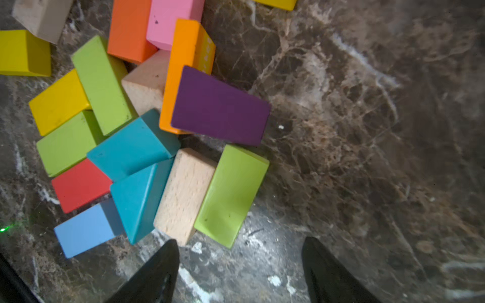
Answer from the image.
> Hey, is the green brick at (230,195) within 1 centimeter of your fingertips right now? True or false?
False
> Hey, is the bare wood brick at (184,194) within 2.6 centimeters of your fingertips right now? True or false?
False
